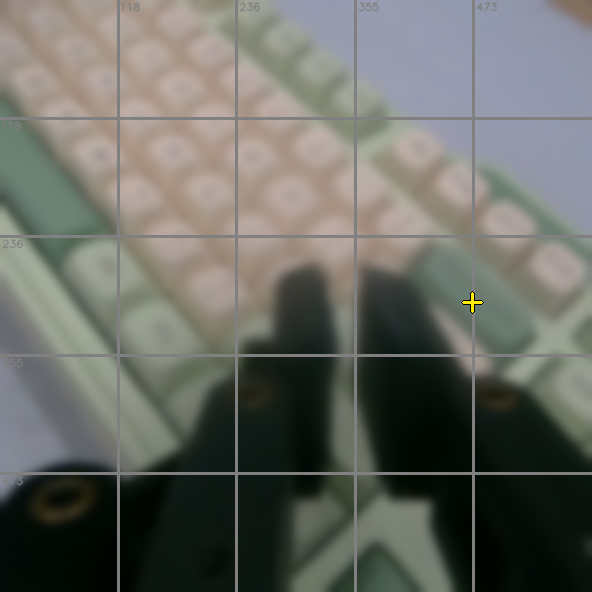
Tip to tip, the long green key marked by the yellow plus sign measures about 35 mm.
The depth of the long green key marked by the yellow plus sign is 147 mm.
